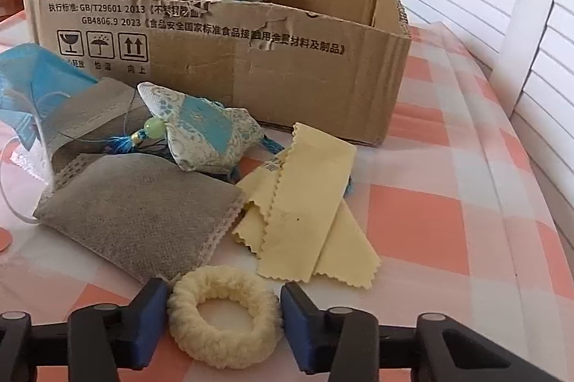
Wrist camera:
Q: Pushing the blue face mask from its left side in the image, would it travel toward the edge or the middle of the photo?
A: the middle
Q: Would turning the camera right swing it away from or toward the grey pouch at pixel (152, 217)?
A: away from
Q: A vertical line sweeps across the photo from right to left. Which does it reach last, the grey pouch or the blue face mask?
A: the blue face mask
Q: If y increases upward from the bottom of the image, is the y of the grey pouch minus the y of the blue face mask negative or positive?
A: negative
